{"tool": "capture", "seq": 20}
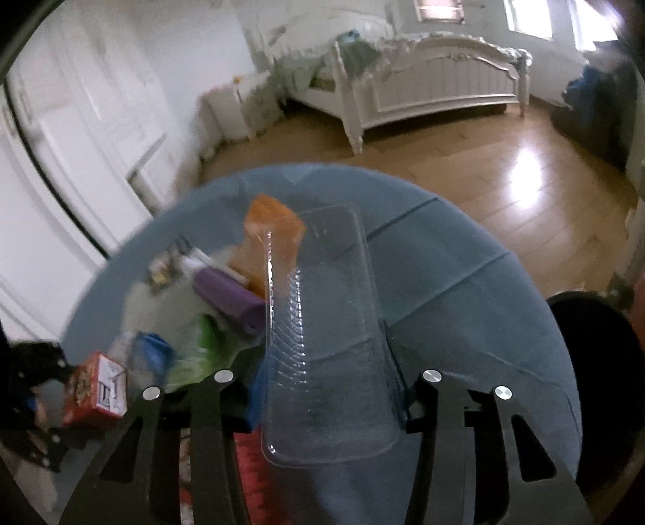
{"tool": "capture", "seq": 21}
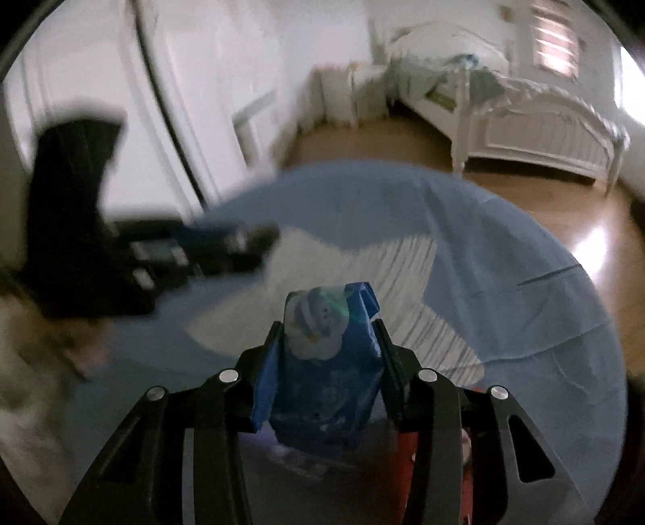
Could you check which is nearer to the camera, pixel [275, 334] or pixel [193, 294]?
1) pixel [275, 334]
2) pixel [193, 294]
1
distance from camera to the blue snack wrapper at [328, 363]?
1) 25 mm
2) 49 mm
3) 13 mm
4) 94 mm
4
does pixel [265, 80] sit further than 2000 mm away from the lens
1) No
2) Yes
1
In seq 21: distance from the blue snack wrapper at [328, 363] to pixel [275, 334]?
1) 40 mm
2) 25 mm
2
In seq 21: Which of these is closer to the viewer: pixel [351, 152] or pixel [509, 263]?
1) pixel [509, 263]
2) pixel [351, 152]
1
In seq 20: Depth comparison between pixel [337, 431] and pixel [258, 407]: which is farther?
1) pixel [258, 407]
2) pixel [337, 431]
2
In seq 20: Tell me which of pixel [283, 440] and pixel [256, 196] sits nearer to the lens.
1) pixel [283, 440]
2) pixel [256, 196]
1
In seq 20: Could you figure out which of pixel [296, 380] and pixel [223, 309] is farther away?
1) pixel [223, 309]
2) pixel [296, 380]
1
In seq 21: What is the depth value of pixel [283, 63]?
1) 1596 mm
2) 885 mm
1
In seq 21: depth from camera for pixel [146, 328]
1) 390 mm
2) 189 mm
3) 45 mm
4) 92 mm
2
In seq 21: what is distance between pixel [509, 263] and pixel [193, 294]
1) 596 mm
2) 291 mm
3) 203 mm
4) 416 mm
2
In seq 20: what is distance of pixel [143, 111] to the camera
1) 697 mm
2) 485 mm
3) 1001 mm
3
